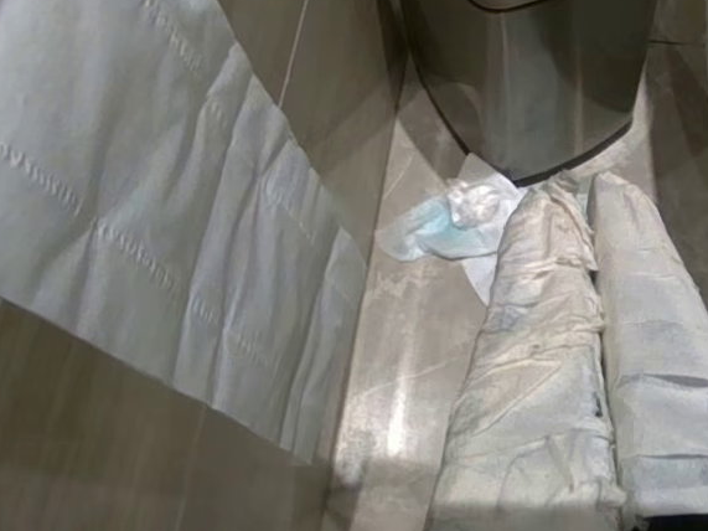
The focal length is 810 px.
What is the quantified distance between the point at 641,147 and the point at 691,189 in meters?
0.070

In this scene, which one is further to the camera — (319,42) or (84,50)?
(319,42)

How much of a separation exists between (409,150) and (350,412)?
29.3cm

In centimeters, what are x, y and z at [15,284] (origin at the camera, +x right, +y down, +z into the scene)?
(-7.8, 0.4, 20.6)

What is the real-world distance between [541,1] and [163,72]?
1.306 ft

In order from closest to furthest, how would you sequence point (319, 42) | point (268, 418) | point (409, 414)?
point (268, 418)
point (319, 42)
point (409, 414)

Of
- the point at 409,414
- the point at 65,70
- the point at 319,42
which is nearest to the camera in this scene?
the point at 65,70

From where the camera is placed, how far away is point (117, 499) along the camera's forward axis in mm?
415

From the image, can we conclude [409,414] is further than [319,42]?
Yes

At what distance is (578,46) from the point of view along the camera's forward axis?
0.628m

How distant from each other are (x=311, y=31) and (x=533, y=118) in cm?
21.8

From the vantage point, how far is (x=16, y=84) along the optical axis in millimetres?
199

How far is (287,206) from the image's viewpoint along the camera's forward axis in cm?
32.6

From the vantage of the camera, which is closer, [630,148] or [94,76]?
[94,76]

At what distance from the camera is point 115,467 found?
1.345 ft

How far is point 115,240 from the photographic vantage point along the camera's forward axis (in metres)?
0.234

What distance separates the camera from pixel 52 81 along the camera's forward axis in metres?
0.208

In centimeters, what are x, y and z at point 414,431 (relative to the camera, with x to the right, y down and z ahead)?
(6.0, 15.4, 75.6)

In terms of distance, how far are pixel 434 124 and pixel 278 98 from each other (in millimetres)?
333

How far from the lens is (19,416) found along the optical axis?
1.125 feet

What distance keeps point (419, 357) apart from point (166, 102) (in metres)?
0.570

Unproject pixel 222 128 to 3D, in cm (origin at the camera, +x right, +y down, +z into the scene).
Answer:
(-4.1, -4.4, 27.2)

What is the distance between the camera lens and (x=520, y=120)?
0.717m
